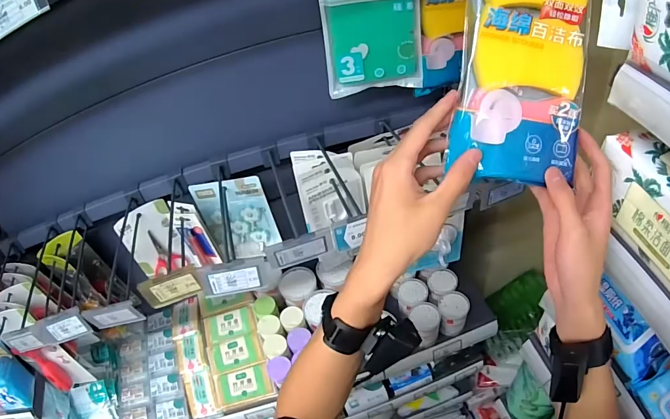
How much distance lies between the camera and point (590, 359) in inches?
12.26

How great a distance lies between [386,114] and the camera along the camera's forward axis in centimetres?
65.4

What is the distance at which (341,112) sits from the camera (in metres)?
0.641

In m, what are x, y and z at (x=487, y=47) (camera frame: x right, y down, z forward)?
(0.130, -0.145, 0.320)

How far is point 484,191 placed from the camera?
511mm

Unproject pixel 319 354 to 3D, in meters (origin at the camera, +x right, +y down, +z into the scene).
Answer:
(-0.018, 0.144, 0.387)

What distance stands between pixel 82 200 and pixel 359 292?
0.522 m

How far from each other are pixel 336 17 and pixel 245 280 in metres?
0.356

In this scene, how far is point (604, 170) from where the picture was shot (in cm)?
32.6

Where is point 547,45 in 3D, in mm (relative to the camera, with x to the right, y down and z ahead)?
(186, -153, 309)

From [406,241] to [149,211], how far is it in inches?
18.65

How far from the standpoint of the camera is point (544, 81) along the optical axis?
0.320 meters

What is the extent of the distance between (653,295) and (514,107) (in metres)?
0.243

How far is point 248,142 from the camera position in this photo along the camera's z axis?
0.620m

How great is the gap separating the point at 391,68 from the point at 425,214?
303 millimetres

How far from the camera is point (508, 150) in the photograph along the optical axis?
1.130ft

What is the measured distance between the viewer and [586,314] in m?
0.319

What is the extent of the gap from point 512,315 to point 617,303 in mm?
723
